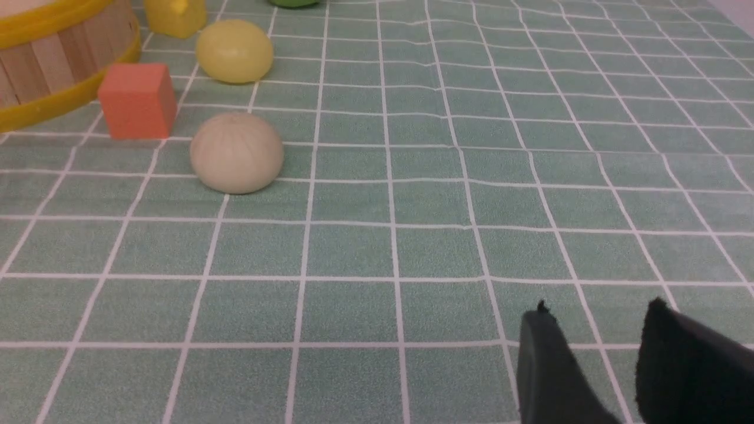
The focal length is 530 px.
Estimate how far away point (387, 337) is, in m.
0.249
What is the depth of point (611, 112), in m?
0.410
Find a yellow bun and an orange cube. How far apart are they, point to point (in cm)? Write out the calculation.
Yellow bun: pixel (234, 45), depth ≈ 39.0 cm
Orange cube: pixel (137, 96), depth ≈ 33.0 cm
Difference across the image ≈ 6.6 cm
Depth difference = 39.0 - 33.0 = 6.0 cm
Total distance = √(difference across the image² + depth difference²) = √(6.6² + 6.0²) = 8.9 cm
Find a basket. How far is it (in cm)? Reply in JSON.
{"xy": [66, 37], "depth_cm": 34.4}
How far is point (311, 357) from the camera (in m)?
0.238
